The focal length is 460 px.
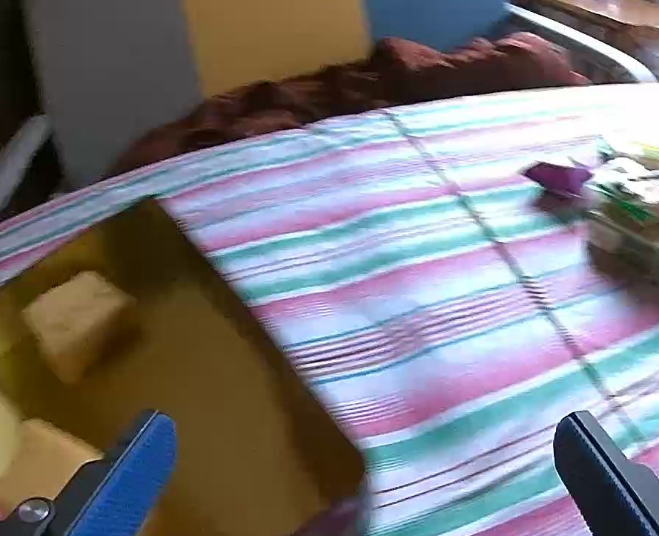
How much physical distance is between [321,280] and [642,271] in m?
0.234

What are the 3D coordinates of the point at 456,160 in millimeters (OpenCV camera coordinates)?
(118, -101, 409)

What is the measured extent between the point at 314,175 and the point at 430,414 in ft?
0.848

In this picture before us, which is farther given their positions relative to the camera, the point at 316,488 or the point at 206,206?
the point at 206,206

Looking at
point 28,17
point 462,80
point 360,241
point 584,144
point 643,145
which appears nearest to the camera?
point 360,241

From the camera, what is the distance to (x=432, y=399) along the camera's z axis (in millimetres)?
232

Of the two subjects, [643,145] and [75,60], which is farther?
[75,60]

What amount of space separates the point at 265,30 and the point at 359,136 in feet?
1.891

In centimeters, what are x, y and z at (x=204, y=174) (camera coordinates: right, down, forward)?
(-12.9, -9.6, 45.0)

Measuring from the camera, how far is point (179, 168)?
470 millimetres

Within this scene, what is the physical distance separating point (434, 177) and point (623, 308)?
19.9 centimetres

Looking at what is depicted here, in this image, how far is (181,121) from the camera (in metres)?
0.713

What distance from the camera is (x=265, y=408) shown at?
0.245 metres

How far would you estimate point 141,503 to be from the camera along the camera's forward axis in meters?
0.087

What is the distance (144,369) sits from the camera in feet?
0.910

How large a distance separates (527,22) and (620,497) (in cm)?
110.7

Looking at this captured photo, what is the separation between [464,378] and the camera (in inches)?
9.32

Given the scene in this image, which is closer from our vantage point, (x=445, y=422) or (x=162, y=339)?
(x=445, y=422)

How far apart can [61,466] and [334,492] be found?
0.462 feet

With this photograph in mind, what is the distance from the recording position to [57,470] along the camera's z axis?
0.605ft

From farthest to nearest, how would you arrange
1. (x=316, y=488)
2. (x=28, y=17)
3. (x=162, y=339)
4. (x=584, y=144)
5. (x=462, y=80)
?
(x=28, y=17) → (x=462, y=80) → (x=584, y=144) → (x=162, y=339) → (x=316, y=488)

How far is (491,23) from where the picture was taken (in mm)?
933

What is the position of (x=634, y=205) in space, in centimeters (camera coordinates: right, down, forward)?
(21.2, -4.6, 26.5)
